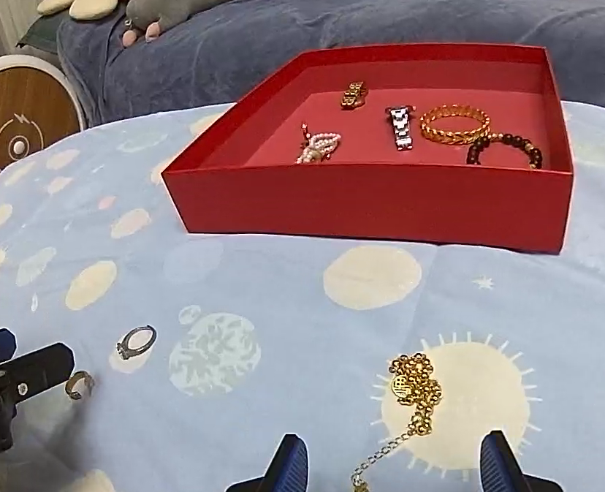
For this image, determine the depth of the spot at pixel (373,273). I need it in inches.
about 9.1 inches

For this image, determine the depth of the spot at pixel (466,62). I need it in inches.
about 14.8 inches

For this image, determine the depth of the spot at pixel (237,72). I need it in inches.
about 38.4 inches

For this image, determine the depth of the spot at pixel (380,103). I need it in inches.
about 15.9 inches

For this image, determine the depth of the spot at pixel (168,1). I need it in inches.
about 43.1 inches

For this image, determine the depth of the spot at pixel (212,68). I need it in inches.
about 39.3 inches

